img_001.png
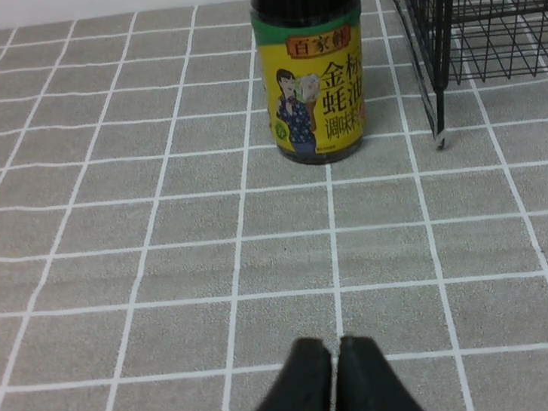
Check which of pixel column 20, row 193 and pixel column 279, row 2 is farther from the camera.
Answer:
Pixel column 20, row 193.
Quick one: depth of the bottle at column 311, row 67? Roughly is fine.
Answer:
14 inches.
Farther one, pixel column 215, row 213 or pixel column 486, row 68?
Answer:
I'd go with pixel column 486, row 68.
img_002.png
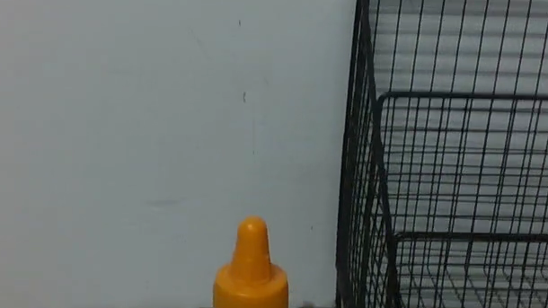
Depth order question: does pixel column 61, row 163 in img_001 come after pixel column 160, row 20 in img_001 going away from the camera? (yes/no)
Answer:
No.
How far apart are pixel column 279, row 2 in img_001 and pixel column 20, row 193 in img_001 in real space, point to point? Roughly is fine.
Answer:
I get 7 inches.
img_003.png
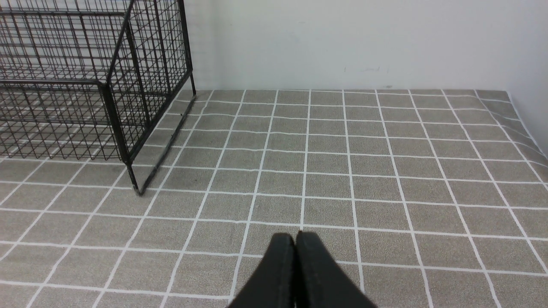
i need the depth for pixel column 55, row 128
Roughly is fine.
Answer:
Looks like 21 inches.
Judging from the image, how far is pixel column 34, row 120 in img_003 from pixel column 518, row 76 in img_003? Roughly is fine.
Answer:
I get 28 inches.
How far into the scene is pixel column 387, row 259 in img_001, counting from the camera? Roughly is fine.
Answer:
I'd estimate 13 inches.
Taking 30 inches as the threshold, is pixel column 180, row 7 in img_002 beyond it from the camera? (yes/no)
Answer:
No.
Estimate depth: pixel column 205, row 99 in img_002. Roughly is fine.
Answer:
Pixel column 205, row 99 in img_002 sits about 20 inches away.
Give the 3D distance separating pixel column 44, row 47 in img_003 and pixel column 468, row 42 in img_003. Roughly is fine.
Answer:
Roughly 25 inches in a straight line.
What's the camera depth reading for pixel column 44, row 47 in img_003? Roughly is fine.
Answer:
Depth: 24 inches.
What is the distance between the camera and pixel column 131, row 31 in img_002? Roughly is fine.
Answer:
Estimated at 20 inches.
